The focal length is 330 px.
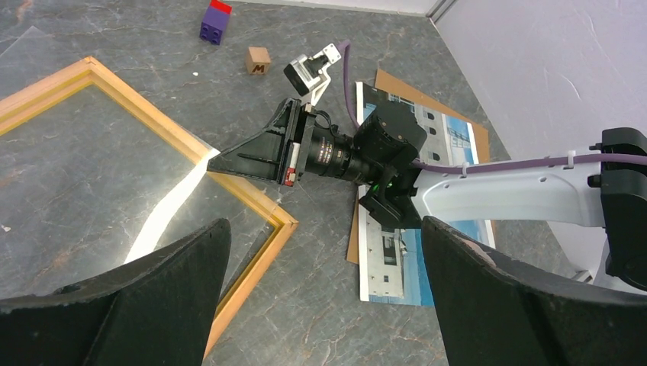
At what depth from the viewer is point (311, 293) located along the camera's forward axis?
0.431 meters

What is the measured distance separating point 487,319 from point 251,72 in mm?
510

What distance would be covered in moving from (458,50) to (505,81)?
151mm

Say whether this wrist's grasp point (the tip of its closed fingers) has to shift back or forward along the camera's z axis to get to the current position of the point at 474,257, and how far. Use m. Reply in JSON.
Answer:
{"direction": "back", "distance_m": 0.053}

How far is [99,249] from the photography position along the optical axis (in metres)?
0.347

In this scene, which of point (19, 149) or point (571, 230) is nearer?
point (19, 149)

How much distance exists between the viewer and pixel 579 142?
0.676 meters

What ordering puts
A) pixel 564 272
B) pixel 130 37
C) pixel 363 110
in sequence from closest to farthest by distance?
pixel 130 37, pixel 363 110, pixel 564 272

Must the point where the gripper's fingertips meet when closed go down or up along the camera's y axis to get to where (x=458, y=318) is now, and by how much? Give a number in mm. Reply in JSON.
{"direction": "down", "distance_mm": 25}

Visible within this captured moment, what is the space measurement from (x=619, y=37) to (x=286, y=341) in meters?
0.765

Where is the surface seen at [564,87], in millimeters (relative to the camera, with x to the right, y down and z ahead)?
(490, -201, 679)

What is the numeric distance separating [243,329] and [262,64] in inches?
14.89

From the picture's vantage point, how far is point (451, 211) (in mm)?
376

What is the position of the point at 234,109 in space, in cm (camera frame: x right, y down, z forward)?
(-13.9, -11.0, 48.7)

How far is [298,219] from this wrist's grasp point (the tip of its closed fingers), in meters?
0.319

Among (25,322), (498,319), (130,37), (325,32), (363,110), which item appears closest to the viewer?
(25,322)

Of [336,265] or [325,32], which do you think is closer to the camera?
[336,265]

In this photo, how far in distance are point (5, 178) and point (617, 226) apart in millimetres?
574

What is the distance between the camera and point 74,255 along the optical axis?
336mm

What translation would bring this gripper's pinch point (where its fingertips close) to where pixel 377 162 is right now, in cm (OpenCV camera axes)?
(5.8, -4.4, 23.6)

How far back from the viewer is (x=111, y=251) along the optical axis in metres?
0.352

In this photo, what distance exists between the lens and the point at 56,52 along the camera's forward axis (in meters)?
0.405

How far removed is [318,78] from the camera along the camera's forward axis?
1.287ft

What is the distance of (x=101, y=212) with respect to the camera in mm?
361

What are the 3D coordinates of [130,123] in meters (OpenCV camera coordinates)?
(-0.250, -0.076, 0.412)

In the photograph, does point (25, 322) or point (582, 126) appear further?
point (582, 126)

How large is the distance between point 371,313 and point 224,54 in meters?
0.448
